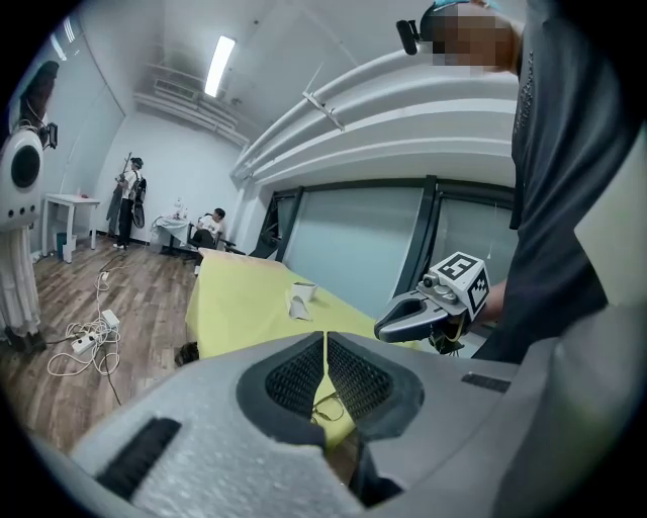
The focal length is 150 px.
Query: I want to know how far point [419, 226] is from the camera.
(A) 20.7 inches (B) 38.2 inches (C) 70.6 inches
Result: B
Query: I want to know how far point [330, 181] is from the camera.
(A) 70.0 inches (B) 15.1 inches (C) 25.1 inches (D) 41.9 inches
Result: A
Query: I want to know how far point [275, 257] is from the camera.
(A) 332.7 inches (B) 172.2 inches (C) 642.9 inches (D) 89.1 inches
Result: D
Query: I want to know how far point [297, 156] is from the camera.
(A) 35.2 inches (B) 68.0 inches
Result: B
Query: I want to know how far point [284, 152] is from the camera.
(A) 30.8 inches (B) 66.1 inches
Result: B
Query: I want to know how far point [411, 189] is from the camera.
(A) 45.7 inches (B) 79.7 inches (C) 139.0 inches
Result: A
